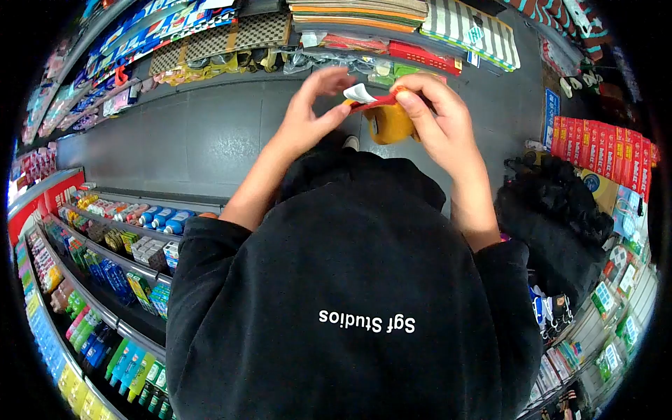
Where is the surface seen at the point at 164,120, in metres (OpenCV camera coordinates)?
(-1.400, -0.782, 1.191)

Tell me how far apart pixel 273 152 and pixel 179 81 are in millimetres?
1272

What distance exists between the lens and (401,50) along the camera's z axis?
23.32 inches

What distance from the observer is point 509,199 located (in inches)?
53.98

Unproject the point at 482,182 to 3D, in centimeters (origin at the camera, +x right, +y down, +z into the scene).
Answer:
(17.5, -4.1, 21.4)

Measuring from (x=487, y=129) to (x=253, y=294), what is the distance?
5.686 feet

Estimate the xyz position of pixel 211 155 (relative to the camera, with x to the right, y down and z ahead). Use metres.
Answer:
(-0.857, -0.413, 1.246)

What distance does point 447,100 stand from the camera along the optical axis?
154 mm

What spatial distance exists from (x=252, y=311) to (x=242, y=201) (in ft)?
0.586

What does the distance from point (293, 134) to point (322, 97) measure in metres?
0.085

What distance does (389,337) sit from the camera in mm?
149

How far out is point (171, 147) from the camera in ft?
4.111

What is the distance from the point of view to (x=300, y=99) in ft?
0.781

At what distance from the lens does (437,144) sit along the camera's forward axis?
184 millimetres

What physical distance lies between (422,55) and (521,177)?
141.6cm

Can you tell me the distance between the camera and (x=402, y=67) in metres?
0.805

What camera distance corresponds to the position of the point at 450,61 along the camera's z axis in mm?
580
